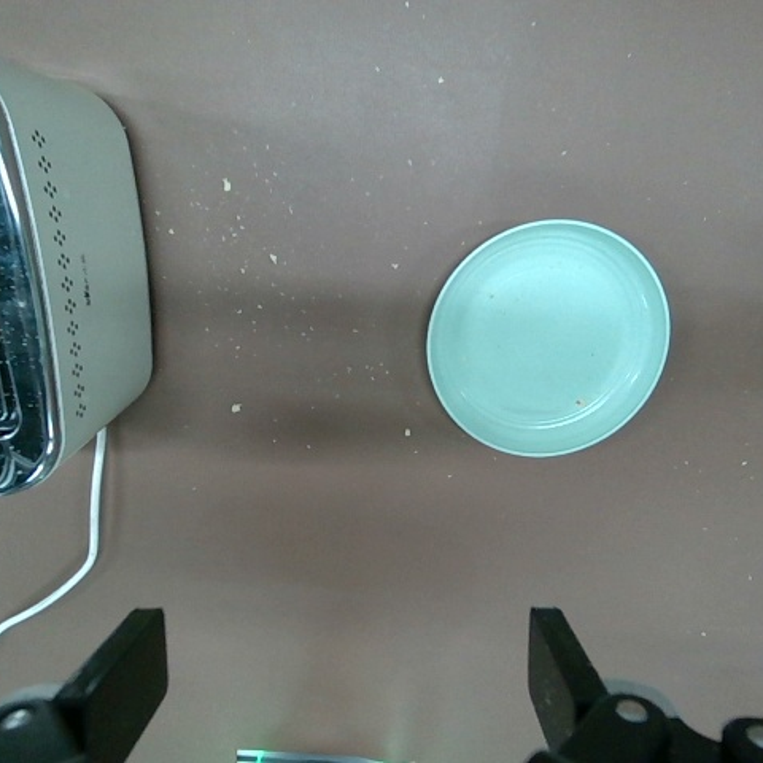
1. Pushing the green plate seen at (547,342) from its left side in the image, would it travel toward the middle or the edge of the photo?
the edge
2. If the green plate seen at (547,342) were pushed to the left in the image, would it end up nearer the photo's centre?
yes
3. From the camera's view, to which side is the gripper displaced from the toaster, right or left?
right
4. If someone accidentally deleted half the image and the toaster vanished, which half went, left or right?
left
